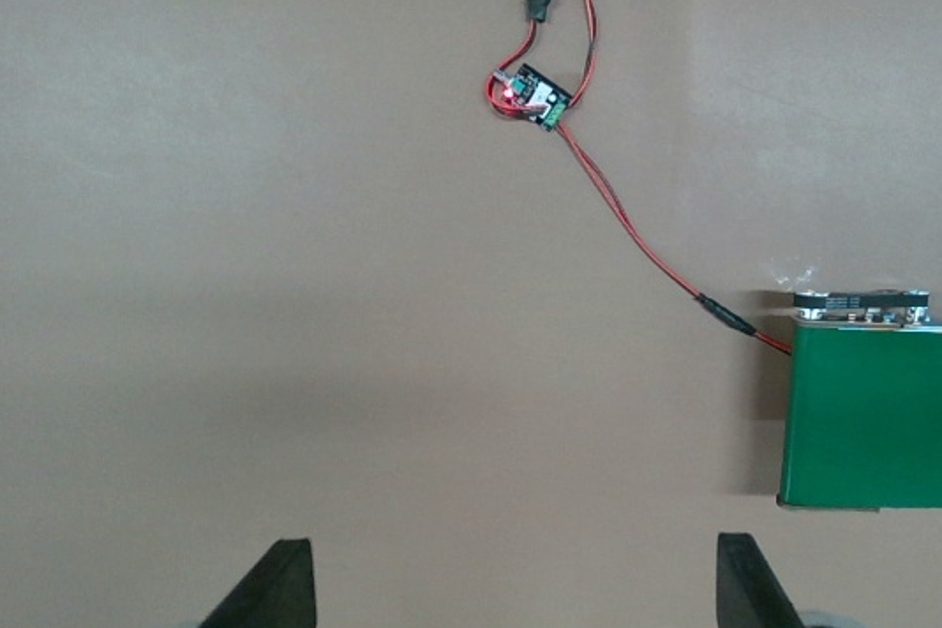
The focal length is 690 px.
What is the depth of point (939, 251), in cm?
59.7
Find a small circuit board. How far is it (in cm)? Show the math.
Position in the image: (535, 92)
Endpoints: (510, 80), (562, 114)
Span in the image = sqrt((562 - 510)**2 + (114 - 80)**2) = 62 px
True span ~ 5.0 cm
Distance from the camera = focal length * true span / span in the image = 690 * 5.0 / 62 = 55.6 cm
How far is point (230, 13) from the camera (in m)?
0.555
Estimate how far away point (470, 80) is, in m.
0.567
